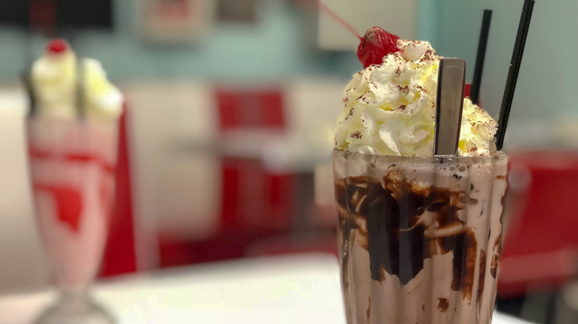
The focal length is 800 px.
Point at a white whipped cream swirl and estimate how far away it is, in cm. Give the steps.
Pixel: (404, 109)
Opposite edges: (344, 98), (495, 125)
Size in the image = sqrt((495 - 344)^2 + (125 - 98)^2) = 153 px
Physical size: about 7.7 cm
Distance from the camera = focal length * physical size / size in the image = 800 * 7.7 / 153 = 40.3 cm
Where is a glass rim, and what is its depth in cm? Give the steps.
Pixel: (419, 157)
Opposite edges: (333, 156), (505, 157)
Size in the image = sqrt((505 - 333)^2 + (157 - 156)^2) = 172 px
Physical size: about 8.2 cm
Distance from the camera = focal length * physical size / size in the image = 800 * 8.2 / 172 = 38.1 cm
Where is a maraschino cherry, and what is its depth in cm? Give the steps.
Pixel: (376, 46)
Opposite edges: (359, 60), (393, 34)
Size in the image = sqrt((393 - 359)^2 + (60 - 34)^2) = 43 px
Physical size: about 2.2 cm
Distance from the camera = focal length * physical size / size in the image = 800 * 2.2 / 43 = 40.9 cm
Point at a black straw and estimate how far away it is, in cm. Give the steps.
Pixel: (480, 57)
Opposite edges: (473, 103), (487, 9)
Size in the image = sqrt((487 - 473)^2 + (103 - 9)^2) = 95 px
Physical size: about 5.0 cm
Distance from the camera = focal length * physical size / size in the image = 800 * 5.0 / 95 = 42.1 cm
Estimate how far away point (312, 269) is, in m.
0.615
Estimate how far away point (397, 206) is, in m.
0.388
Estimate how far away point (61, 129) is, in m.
0.513
